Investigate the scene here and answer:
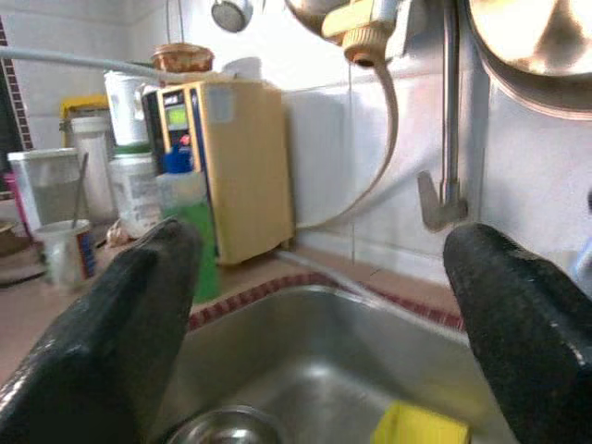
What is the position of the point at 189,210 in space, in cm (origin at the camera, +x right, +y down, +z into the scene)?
(-13.2, -0.8, 46.2)

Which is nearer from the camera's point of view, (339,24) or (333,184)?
(339,24)

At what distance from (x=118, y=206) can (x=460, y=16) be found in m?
0.71

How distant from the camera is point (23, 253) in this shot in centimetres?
72.6

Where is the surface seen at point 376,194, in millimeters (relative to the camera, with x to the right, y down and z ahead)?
(119, -33, 546)

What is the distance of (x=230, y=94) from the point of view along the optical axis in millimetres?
526

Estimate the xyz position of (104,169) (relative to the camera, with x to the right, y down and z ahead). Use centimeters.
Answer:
(-46.5, -11.6, 90.6)

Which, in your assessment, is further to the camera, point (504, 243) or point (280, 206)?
point (280, 206)

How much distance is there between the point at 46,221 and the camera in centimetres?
71.0

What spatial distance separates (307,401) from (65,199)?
23.41 inches

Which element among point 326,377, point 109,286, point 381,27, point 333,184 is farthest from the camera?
point 333,184

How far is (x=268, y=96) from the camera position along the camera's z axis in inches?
22.71

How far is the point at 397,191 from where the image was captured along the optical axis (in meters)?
0.52

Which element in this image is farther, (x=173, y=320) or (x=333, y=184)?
(x=333, y=184)

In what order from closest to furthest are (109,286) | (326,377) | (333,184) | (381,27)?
1. (109,286)
2. (381,27)
3. (326,377)
4. (333,184)

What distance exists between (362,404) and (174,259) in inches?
19.37

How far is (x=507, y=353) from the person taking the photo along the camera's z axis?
72mm

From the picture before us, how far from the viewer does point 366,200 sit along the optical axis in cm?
56.2

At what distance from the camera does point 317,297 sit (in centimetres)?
53.7

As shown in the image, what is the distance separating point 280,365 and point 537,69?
0.47 meters

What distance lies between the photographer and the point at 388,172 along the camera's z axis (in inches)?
20.67

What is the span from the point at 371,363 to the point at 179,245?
1.550 feet

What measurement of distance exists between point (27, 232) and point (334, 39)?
739 mm
